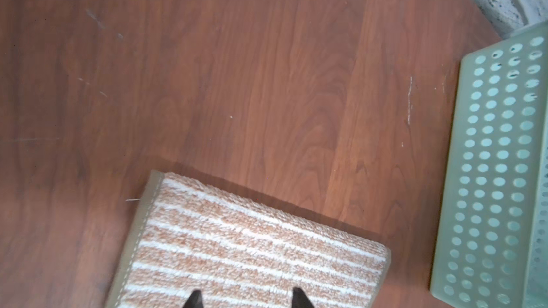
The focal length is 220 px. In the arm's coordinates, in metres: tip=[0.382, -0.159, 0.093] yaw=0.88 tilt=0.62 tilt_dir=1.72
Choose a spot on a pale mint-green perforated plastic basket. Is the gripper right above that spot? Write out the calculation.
Pale mint-green perforated plastic basket: at (501, 253)
Spot straight below the gripper: (206, 240)
Error right in the picture ≈ 0.307 m
Error up in the picture ≈ -0.038 m
Picture right, in the arm's axes = (cos(yaw), sin(yaw)) = (cos(0.88), sin(0.88)) = (0.637, 0.771)
Picture up, in the arm's axes = (-sin(yaw), cos(yaw)) = (-0.771, 0.637)
Move = error right × picture right + error up × picture up = 0.307 × (0.637, 0.771) + (-0.038) × (-0.771, 0.637) = (0.225, 0.212) m
New position = tip + move = (0.382, -0.159) + (0.225, 0.212) = (0.607, 0.053) m
Length of the move = √(0.225² + 0.212²) = 0.309 m
Lined up (within 0.02 m)? 0.309 ≥ 0.02, so no
